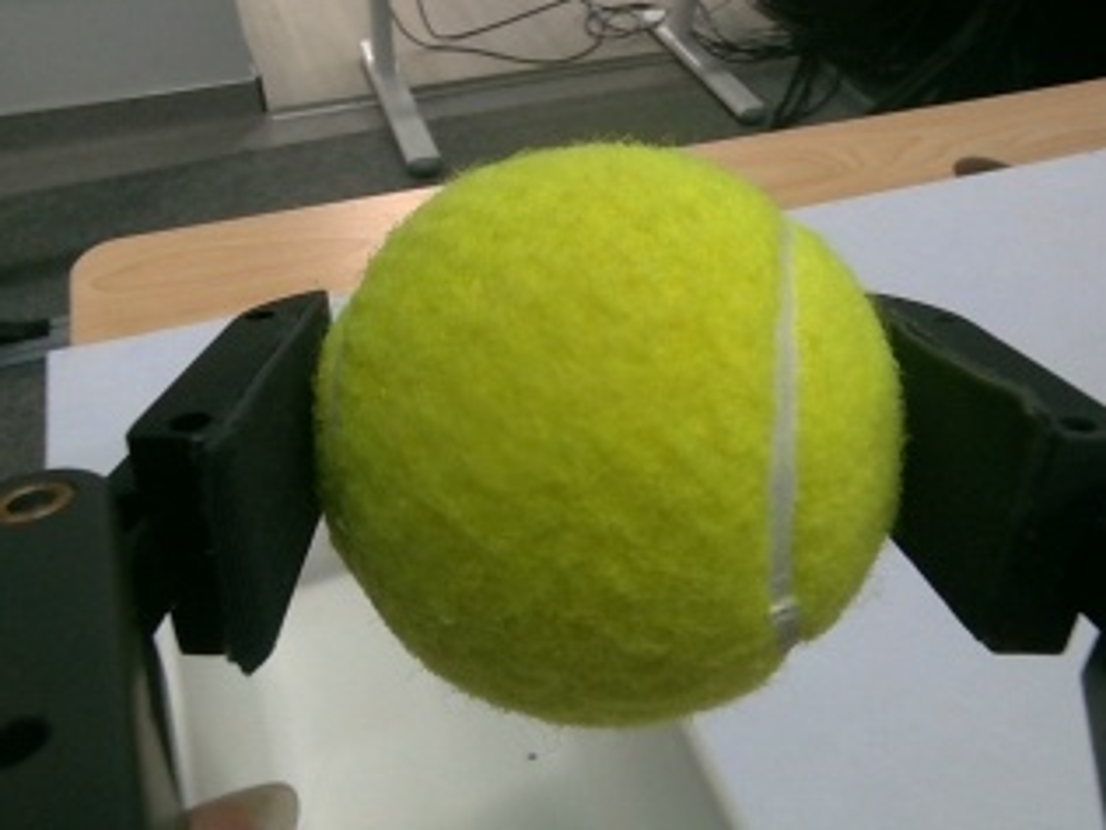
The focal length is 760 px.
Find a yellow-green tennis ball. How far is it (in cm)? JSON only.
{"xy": [610, 429], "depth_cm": 7.0}
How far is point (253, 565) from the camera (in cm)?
8.0
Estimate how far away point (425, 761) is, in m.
0.23
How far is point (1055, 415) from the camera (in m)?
0.08
